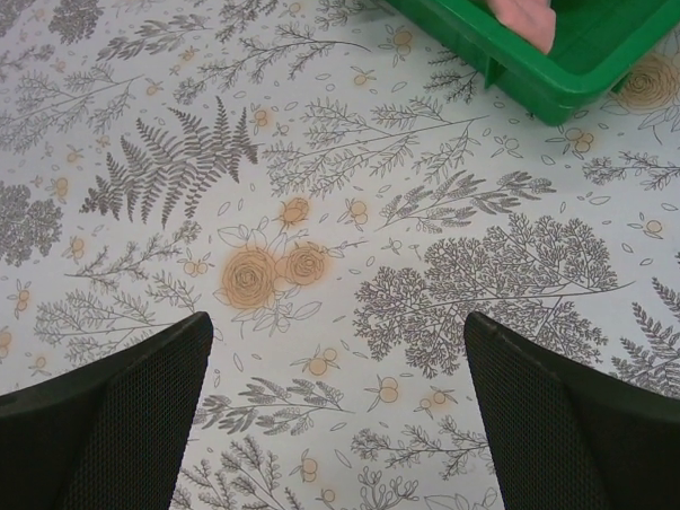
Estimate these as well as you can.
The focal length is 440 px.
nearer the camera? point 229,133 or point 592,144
Point 592,144, I think.

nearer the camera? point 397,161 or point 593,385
Point 593,385, I think.

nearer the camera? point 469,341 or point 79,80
Point 469,341, I think.

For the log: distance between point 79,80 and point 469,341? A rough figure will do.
Close to 41 cm.

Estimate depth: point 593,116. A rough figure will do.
Depth: 27 cm.

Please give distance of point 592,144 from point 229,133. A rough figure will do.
About 25 cm apart.

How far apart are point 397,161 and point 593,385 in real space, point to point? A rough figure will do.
23 cm

